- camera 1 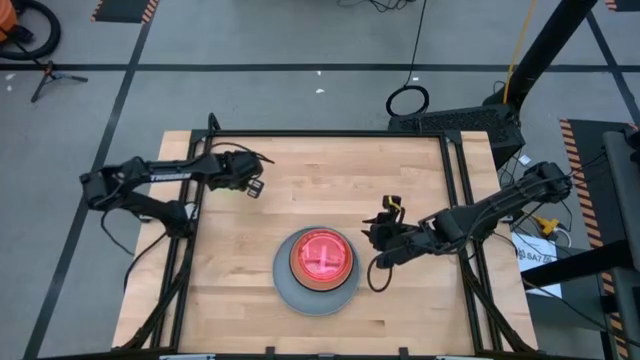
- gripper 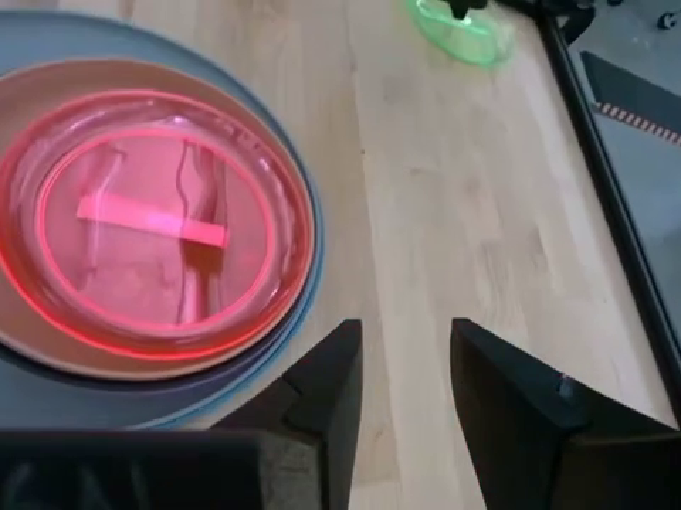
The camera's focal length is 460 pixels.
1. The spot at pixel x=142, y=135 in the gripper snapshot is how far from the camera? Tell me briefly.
26.6 cm.
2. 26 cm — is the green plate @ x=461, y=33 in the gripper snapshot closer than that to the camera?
no
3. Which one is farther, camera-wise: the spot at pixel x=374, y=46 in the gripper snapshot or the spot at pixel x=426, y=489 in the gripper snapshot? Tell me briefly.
Farther: the spot at pixel x=374, y=46 in the gripper snapshot
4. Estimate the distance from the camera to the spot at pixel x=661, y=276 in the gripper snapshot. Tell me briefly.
I'd say 213.2 cm.
